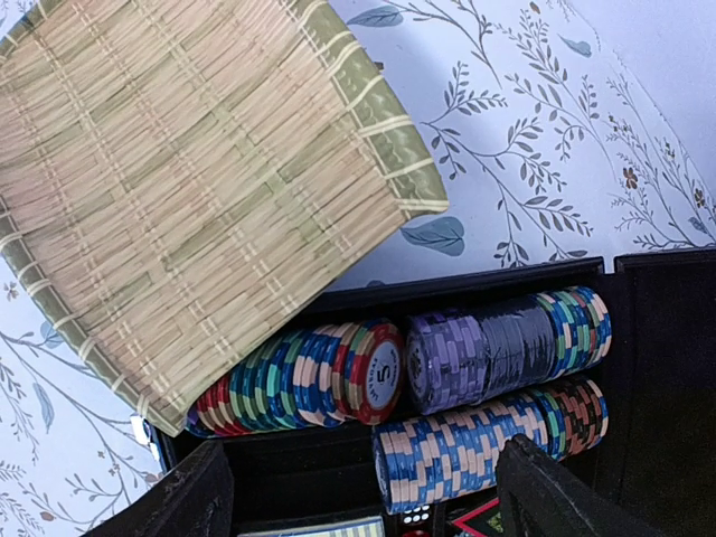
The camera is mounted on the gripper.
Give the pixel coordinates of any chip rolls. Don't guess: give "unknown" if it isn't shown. (302,380)
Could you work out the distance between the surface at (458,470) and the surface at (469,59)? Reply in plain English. It comes to 194 mm.
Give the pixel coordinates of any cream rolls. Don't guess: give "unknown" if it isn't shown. unknown
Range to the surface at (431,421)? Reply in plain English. Depth: 141 mm.
